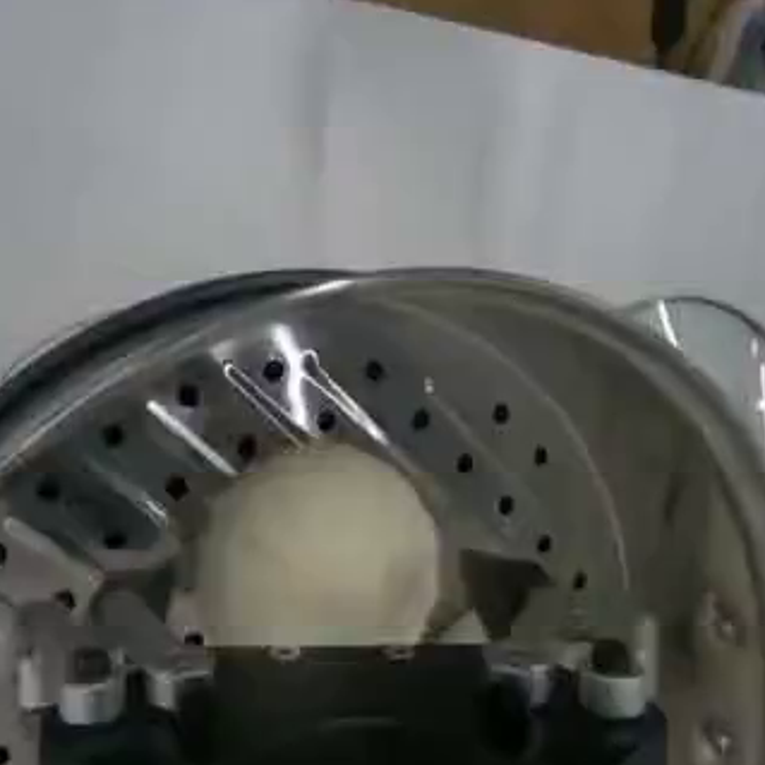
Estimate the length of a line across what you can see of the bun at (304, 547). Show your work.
Real span ≈ 7.0 cm
Edge pixels: (197, 547), (442, 547)
Apparent span = 442 - 197 = 245 px
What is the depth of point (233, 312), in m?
0.208
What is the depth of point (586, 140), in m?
0.463
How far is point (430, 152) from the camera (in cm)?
42.3
